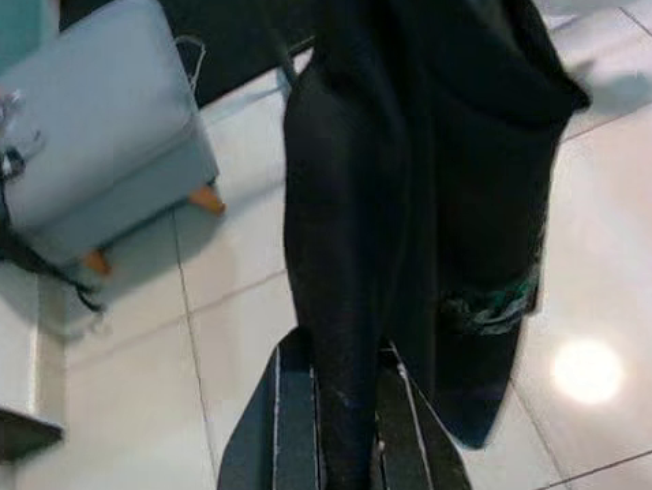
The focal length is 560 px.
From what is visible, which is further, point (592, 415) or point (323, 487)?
point (592, 415)

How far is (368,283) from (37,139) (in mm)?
1162

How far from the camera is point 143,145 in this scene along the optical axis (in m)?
1.009

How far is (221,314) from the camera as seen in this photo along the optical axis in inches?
45.14

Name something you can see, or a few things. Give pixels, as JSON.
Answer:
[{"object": "grey padded ottoman", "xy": [104, 133]}]

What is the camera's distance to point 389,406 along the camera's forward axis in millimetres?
78

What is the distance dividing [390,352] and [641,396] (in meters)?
0.945

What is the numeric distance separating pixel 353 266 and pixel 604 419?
0.936 metres

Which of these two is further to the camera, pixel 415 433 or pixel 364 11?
pixel 364 11

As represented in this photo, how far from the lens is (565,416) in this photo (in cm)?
89.8

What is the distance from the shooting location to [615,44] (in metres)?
1.230

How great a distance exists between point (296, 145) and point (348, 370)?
0.043 metres

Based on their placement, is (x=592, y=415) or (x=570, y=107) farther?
(x=592, y=415)

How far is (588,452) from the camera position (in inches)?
33.82

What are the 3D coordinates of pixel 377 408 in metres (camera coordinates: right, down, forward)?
(0.007, 0.023, 0.077)

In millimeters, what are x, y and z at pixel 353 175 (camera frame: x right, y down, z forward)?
(4, -11, 92)

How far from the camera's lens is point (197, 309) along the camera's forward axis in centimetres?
117.4

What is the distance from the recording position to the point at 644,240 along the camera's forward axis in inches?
39.09
